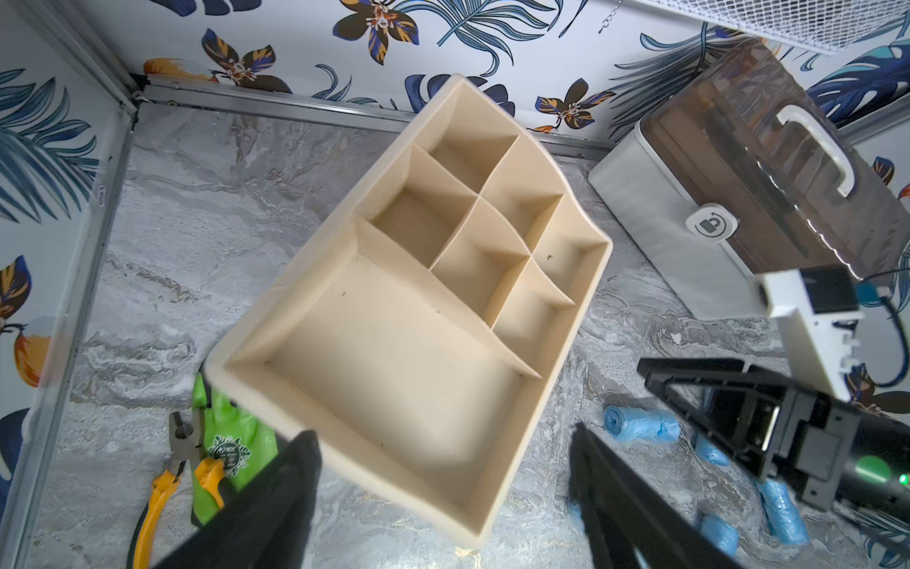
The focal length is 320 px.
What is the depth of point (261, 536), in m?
0.070
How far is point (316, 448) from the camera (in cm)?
9.5
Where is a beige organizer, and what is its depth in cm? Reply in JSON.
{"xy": [403, 344], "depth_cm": 20.0}
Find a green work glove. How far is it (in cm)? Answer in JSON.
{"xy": [238, 437], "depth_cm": 34.7}
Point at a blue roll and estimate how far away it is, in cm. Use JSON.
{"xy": [630, 423], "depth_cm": 44.0}
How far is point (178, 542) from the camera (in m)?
0.323
